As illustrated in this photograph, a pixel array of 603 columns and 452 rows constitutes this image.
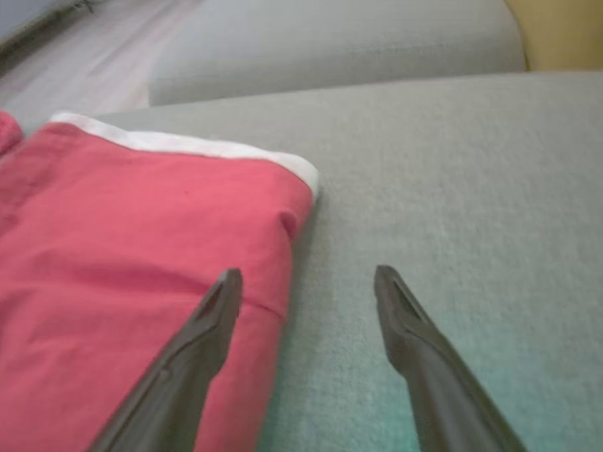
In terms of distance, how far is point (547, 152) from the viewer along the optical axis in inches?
7.31

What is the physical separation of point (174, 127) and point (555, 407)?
31.5cm

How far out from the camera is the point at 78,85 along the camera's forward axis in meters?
1.549

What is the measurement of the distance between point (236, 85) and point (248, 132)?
9.90 inches

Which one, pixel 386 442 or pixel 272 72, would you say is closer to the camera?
pixel 386 442

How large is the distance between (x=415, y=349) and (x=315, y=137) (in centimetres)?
18.9

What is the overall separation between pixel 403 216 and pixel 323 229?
42 mm

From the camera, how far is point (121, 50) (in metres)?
1.766

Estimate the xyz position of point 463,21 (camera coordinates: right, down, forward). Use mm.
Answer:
(204, -258, 423)

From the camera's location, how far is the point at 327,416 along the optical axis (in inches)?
4.59

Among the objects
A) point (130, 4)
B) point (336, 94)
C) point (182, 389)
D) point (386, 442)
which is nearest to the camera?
point (182, 389)

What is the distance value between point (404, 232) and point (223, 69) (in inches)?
16.44

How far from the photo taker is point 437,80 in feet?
0.893

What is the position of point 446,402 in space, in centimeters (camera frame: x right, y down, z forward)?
(2.9, 3.5, 6.1)

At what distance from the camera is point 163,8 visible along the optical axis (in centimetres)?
216.6

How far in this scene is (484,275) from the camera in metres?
0.140

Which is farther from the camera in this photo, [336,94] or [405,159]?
[336,94]

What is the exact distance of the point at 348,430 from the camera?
0.369ft

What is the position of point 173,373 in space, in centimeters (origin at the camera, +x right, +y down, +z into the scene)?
(-2.7, 3.1, 6.6)

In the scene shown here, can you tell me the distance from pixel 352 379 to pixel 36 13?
3014 mm

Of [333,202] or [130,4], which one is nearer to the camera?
[333,202]

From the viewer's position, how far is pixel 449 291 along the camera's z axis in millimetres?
139

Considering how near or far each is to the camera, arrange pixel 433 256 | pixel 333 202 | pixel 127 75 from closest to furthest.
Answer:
1. pixel 433 256
2. pixel 333 202
3. pixel 127 75
